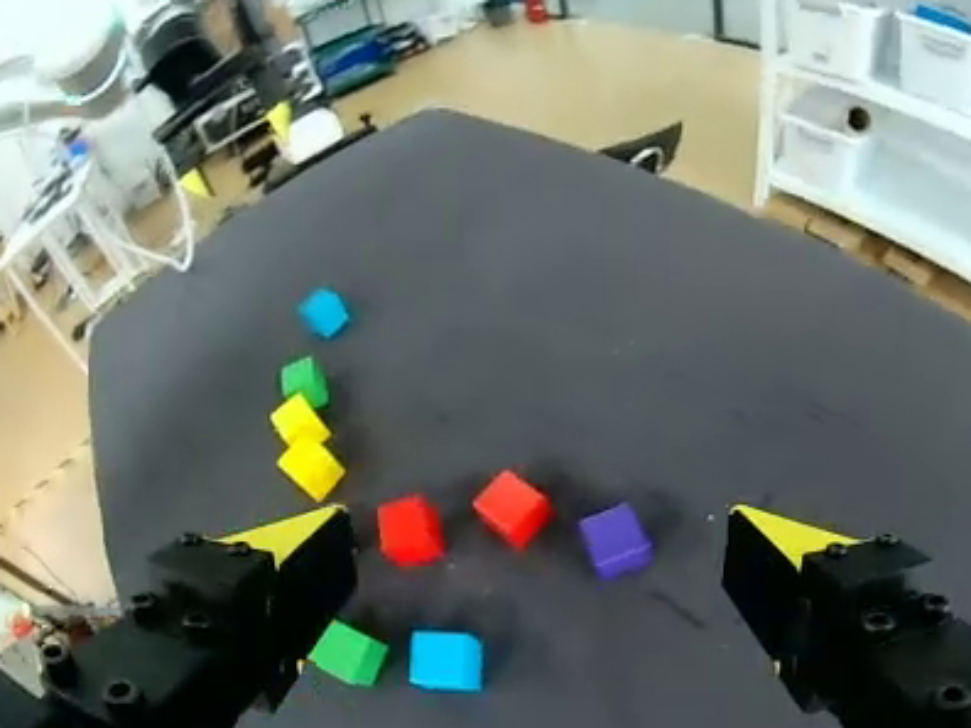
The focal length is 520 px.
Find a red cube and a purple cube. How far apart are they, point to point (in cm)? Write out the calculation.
Red cube: pixel (511, 508), depth: about 28.1 cm
Purple cube: pixel (616, 540), depth: about 25.9 cm
Gap in the image plane: about 5.8 cm
Depth gap = 28.1 - 25.9 = 2.2 cm
Total distance = sqrt(gap in the image plane^2 + depth gap^2) = sqrt(5.8^2 + 2.2^2) = 6.2 cm
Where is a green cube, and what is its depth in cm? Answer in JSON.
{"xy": [349, 655], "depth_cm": 22.5}
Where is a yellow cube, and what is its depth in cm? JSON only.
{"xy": [305, 462], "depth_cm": 32.0}
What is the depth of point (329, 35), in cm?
354.8
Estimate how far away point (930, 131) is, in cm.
137.8
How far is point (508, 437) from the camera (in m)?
0.351
